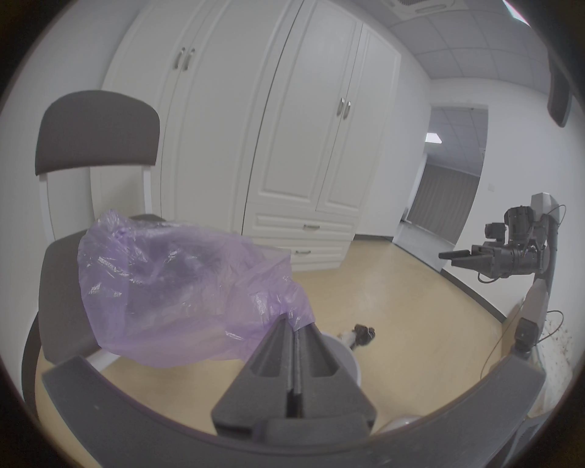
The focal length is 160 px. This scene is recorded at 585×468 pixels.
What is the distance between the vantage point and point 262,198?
2.477 feet

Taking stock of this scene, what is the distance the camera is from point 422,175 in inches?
197.06

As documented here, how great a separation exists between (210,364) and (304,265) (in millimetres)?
802

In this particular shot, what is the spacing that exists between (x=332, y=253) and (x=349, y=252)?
0.555 meters

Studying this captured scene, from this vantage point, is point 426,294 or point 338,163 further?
point 426,294

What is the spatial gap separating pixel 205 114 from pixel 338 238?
103.6cm

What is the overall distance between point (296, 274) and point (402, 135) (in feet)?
6.975

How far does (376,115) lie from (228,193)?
985 mm

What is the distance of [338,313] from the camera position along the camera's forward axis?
0.797 metres

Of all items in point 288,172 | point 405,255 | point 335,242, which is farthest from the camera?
point 405,255

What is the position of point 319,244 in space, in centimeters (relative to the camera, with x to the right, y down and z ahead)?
(17.7, 6.5, 103.6)

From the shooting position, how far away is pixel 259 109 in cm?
56.5

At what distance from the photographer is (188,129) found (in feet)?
1.623

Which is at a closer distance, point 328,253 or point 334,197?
point 334,197

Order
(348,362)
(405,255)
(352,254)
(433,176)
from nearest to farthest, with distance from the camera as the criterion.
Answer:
(348,362) → (352,254) → (405,255) → (433,176)

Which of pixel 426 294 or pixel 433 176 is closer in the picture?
pixel 426 294

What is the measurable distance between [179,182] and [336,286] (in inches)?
42.02

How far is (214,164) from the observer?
60.4cm

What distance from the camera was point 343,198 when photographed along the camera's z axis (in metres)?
0.949

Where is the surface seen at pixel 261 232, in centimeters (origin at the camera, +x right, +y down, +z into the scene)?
(-16.6, -1.1, 83.7)

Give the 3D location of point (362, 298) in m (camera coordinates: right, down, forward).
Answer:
(0.464, 0.420, 0.946)

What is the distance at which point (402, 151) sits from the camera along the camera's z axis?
5.427ft

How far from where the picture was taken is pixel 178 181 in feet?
1.872
